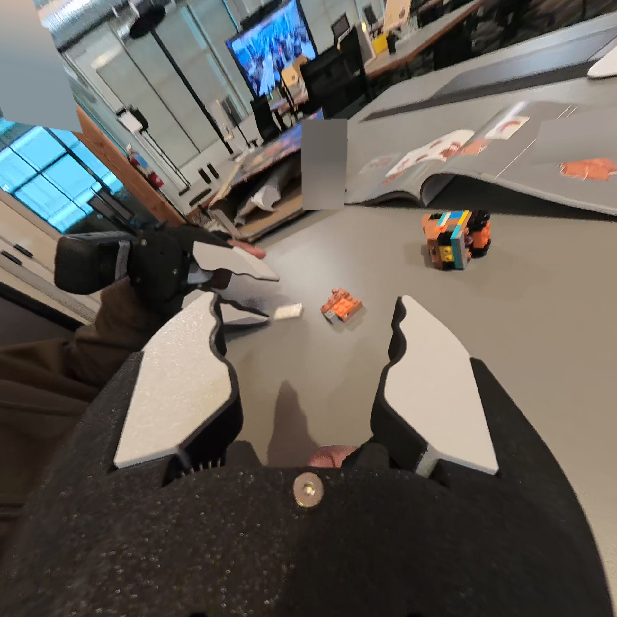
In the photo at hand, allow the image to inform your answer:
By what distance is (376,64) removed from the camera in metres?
2.153

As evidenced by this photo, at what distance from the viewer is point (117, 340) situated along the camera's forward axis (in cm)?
33.2

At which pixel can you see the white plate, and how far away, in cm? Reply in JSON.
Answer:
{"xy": [289, 311], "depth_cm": 28.8}

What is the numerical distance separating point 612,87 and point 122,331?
24.24 inches

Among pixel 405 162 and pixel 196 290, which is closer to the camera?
pixel 196 290

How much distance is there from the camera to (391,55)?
2.069 meters

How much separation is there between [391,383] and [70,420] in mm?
308

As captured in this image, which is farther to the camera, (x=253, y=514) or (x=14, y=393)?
(x=14, y=393)

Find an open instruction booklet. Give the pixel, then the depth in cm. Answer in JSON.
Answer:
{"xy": [467, 160], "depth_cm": 24.3}

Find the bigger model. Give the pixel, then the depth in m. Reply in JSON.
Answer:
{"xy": [455, 240], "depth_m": 0.195}

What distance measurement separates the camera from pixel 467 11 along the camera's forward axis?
1.799 meters

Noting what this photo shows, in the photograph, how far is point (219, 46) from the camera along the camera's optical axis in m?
4.934

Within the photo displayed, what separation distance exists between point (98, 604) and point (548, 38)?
2.487 feet

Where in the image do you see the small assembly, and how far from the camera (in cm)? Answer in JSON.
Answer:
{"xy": [341, 306], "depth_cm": 24.1}

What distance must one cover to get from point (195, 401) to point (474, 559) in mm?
66

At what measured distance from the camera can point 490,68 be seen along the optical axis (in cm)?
46.7

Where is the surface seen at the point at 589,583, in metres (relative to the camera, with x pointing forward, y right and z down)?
(0.043, 0.047, 0.046)

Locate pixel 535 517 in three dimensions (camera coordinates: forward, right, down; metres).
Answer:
(0.050, 0.044, 0.041)

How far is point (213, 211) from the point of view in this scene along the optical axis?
504 millimetres

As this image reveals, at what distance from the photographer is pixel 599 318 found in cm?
14.6

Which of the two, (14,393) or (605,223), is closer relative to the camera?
(605,223)
